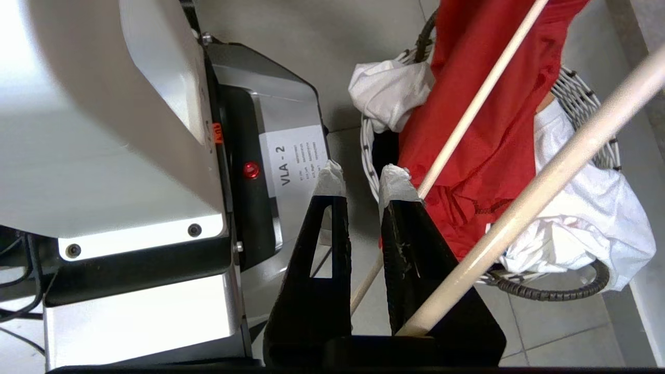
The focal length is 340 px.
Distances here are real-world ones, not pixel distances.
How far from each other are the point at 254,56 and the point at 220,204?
34.4cm

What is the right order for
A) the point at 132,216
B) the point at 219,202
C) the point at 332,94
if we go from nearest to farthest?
the point at 132,216 < the point at 219,202 < the point at 332,94

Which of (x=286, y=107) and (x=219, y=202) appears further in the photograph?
(x=286, y=107)

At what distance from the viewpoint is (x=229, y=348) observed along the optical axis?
276mm

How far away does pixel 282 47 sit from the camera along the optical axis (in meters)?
0.804

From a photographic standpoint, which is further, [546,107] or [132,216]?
[546,107]

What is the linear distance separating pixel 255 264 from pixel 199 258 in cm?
22.1

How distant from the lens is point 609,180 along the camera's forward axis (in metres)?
0.452

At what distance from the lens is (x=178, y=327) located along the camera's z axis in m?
0.267

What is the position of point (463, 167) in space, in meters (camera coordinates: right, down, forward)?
(0.157, -0.024, 0.412)

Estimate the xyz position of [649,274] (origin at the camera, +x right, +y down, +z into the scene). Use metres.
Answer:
(0.652, 0.180, 0.696)

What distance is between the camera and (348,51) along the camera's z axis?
2.682 ft

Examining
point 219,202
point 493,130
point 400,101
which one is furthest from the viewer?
point 400,101

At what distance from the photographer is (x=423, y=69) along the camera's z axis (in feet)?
1.521

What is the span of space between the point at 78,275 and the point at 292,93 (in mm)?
376

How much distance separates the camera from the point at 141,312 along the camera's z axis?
26.8 centimetres

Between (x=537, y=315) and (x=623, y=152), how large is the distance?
397 millimetres

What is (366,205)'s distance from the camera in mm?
758

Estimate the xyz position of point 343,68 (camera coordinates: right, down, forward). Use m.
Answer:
(0.022, -0.283, 0.810)

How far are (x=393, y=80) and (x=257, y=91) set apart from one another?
0.712 feet

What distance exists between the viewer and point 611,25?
647 mm

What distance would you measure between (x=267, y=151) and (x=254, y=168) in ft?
0.110

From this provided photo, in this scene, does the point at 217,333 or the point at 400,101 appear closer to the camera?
the point at 217,333
